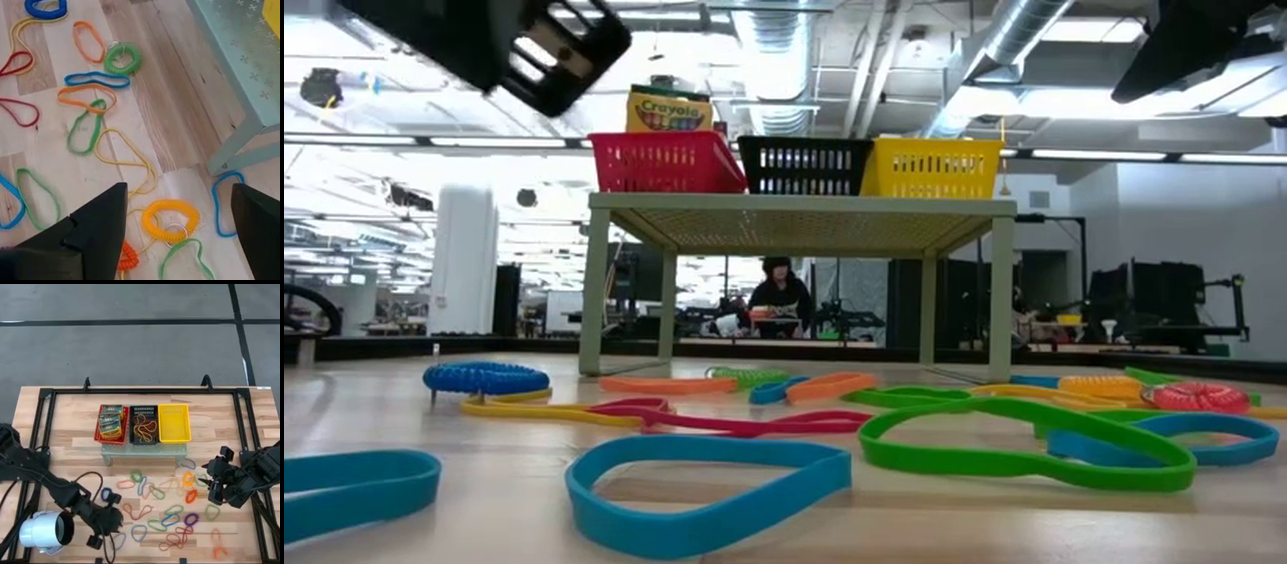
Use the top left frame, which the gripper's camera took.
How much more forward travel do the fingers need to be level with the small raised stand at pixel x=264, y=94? The gripper's remaining advance to be level with the small raised stand at pixel x=264, y=94 is 9.5 cm.
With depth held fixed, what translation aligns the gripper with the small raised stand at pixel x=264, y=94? Aligning the claw with the small raised stand at pixel x=264, y=94 in the end effector's frame takes 6.5 cm to the right and 2.3 cm up.
